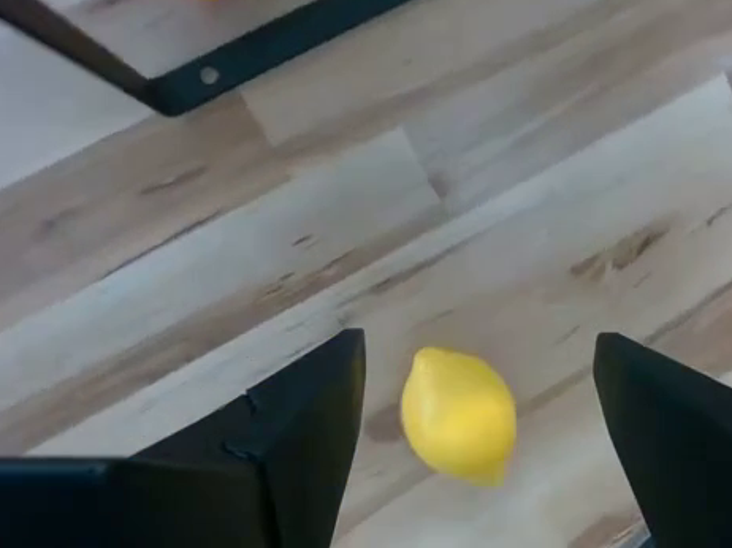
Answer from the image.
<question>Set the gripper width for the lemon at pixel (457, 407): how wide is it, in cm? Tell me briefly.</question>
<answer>About 4.6 cm.</answer>
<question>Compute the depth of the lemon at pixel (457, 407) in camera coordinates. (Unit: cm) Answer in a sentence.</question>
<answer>The depth is 18.8 cm.</answer>
